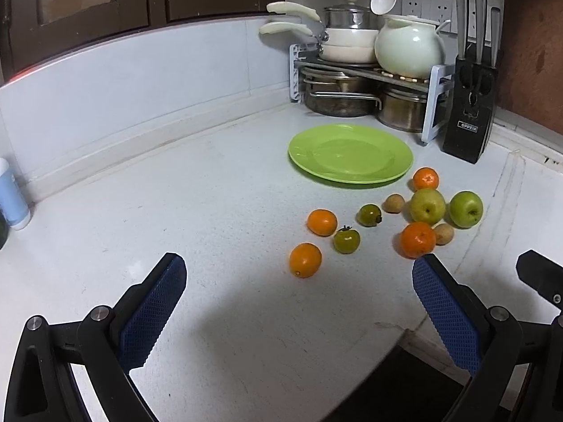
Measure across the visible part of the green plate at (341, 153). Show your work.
Physical span ≈ 21.9 cm
Edge pixels: (288, 147), (412, 161)
Apparent span = sqrt((412 - 288)^2 + (161 - 147)^2) = 125 px
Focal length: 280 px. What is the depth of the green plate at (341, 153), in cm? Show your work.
Distance = focal length * physical span / apparent span = 280 * 21.9 / 125 = 49.1 cm
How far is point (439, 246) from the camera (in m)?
0.302
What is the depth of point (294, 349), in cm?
20.4
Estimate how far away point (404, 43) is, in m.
0.462
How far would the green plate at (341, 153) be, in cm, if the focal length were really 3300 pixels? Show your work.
Distance = focal length * physical span / apparent span = 3300 * 21.9 / 125 = 578.2 cm
